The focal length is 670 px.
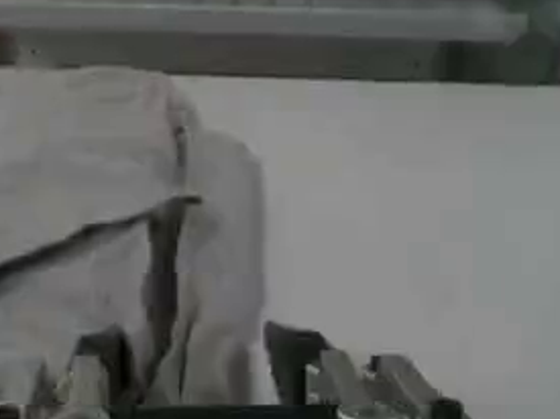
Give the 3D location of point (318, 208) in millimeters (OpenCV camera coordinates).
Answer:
(17, -1, 325)

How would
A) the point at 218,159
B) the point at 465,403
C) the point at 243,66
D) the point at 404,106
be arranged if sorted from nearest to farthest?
the point at 465,403 → the point at 218,159 → the point at 404,106 → the point at 243,66

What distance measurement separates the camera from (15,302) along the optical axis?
23.9cm

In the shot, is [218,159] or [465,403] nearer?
[465,403]

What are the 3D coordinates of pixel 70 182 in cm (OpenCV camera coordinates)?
(-10.4, -1.4, 31.7)

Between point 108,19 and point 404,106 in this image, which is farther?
point 108,19

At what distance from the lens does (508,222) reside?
324 mm

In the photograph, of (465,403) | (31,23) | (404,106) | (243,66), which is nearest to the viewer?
(465,403)

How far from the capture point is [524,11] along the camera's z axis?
1.073m

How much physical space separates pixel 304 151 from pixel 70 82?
18.0cm

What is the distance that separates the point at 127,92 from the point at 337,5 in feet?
2.176

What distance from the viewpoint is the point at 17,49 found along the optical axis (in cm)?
133.2

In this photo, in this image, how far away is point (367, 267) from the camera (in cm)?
28.3

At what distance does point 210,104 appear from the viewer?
0.444 meters

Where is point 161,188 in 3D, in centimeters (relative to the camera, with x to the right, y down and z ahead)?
(-5.8, -1.0, 31.8)

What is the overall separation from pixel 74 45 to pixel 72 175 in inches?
43.57

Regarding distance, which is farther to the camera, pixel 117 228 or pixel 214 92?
pixel 214 92

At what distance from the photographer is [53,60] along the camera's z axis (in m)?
1.352

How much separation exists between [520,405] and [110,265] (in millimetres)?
154

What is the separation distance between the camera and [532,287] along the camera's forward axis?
27.7 cm

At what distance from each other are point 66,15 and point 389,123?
2.343 feet

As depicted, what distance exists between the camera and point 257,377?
22.2 centimetres

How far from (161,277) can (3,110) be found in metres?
0.207
